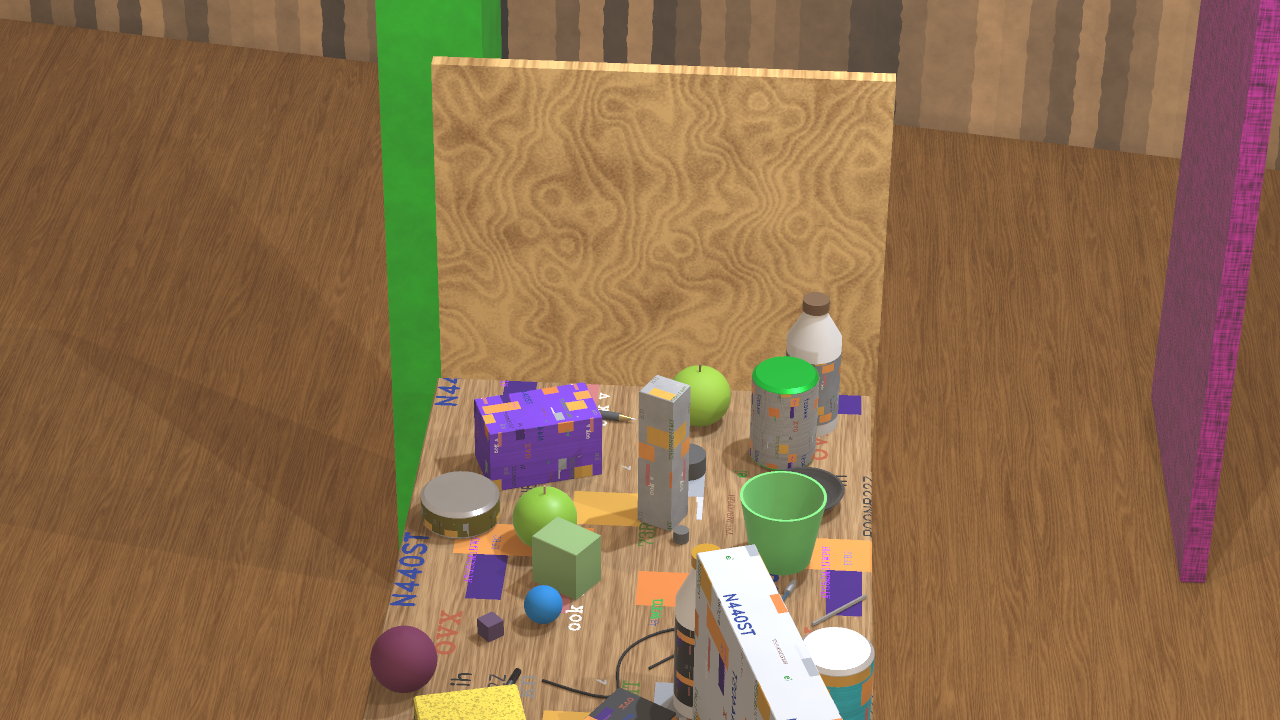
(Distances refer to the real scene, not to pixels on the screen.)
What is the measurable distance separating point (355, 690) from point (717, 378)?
1249 mm

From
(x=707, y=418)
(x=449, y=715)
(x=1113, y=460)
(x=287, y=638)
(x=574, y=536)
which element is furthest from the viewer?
(x=1113, y=460)

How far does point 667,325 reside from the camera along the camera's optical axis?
3.441 m

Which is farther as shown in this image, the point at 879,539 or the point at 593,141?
the point at 879,539

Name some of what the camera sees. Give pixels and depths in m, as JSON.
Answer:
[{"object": "cap", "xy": [681, 534], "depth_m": 3.099}, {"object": "can", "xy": [783, 413], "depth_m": 3.177}]

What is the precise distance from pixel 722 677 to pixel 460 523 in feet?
1.600

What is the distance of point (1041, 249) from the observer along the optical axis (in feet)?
17.757

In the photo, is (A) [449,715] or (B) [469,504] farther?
(B) [469,504]

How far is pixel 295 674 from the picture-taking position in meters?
4.339

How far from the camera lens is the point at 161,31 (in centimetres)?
610.7

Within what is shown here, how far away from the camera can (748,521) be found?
303.8cm

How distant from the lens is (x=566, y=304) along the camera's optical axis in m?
3.434

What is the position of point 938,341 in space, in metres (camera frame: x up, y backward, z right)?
(0.033, -5.139, 0.529)

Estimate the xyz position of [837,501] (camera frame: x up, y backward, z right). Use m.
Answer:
(-0.153, -3.144, 0.214)

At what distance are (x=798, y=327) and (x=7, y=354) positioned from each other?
2.247 m

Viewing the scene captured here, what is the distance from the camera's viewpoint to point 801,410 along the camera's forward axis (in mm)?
3180

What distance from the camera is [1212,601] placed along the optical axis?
451.2 centimetres

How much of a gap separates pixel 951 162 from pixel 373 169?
1.131 m
